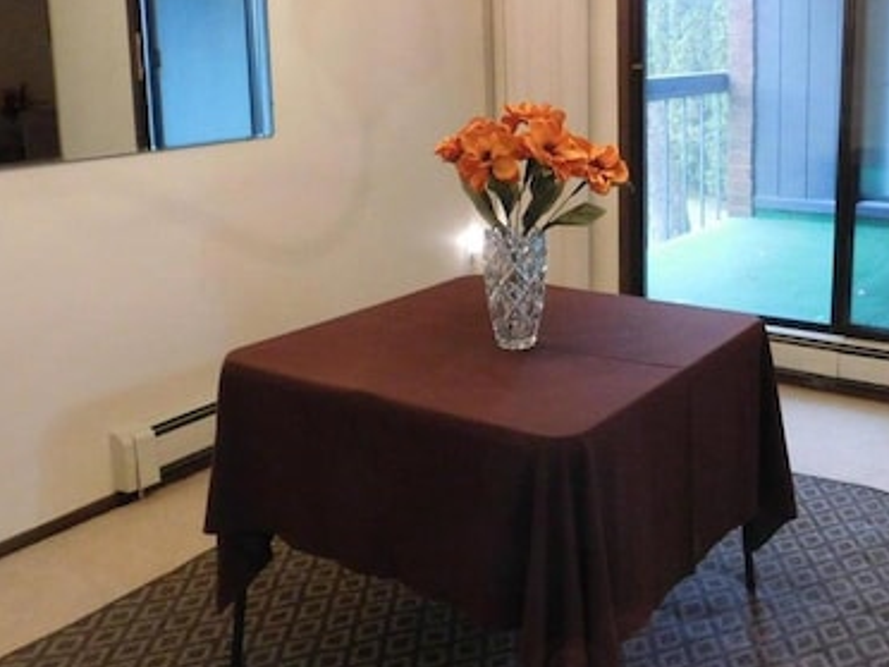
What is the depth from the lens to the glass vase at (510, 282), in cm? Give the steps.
Edge pixels: (517, 234), (516, 351)
Real span across the view ≈ 25.2 cm
Span in pixels = √((517 - 516)² + (351 - 234)²) = 117 px
Focal length ≈ 960 px
Distance from the camera = focal length × real span / span in pixels = 960 × 25.2 / 117 = 206.8 cm
